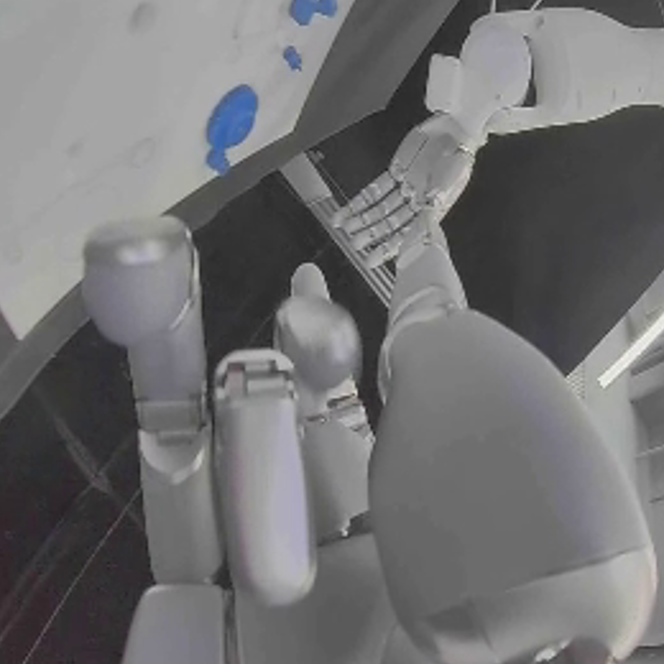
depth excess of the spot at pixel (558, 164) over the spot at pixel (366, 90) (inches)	5.9
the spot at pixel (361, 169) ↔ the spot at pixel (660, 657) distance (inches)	83.6
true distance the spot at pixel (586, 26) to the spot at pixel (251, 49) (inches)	13.6
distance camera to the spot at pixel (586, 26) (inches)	9.5
